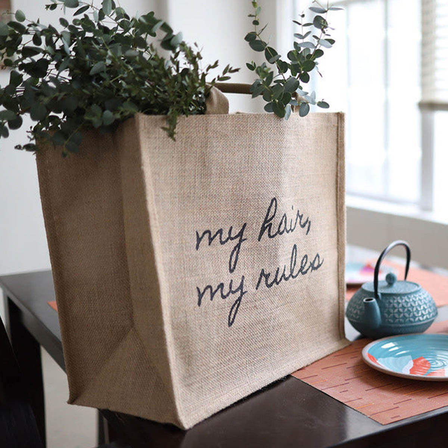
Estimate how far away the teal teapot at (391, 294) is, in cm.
95.5
